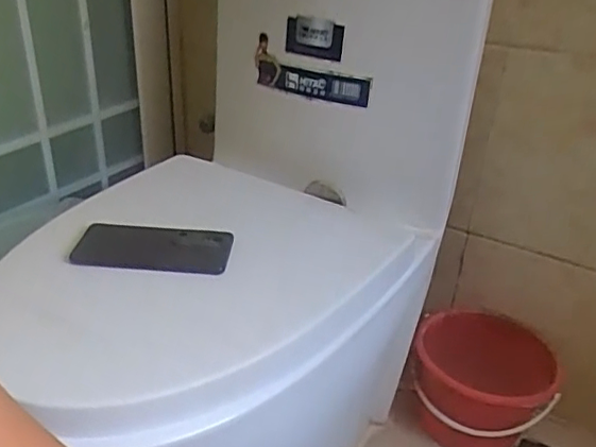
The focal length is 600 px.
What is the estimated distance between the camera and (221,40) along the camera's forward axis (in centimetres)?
94.2

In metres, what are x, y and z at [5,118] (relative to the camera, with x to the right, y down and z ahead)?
(-0.490, -0.177, 0.969)

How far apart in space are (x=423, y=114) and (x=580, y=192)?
0.873 ft

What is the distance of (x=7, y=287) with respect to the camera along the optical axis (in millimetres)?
548

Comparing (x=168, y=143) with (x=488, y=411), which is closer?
(x=488, y=411)

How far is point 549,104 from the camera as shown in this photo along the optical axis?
877 mm

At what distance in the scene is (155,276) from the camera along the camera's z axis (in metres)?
0.60

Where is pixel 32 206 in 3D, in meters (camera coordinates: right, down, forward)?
(-0.470, -0.030, 1.026)

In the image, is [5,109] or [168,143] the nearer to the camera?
[5,109]

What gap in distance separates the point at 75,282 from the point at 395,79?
50.9 centimetres

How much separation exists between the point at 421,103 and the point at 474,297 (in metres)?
0.36

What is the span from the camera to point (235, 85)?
95.8 cm

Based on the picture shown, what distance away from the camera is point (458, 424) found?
93.6 centimetres

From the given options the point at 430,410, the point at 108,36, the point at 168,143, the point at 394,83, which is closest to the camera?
the point at 394,83

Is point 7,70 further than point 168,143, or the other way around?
point 168,143

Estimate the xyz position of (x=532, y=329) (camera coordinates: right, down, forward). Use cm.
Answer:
(37.7, 17.2, 100.5)

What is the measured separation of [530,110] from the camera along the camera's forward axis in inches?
34.92

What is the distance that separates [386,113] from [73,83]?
546 mm

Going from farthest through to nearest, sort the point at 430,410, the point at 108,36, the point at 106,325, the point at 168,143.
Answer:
1. the point at 168,143
2. the point at 108,36
3. the point at 430,410
4. the point at 106,325

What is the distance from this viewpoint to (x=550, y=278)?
957 mm

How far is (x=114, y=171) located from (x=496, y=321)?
0.78 meters

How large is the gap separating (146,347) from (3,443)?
25.7 cm

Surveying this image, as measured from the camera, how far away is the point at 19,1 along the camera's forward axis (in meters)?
0.92
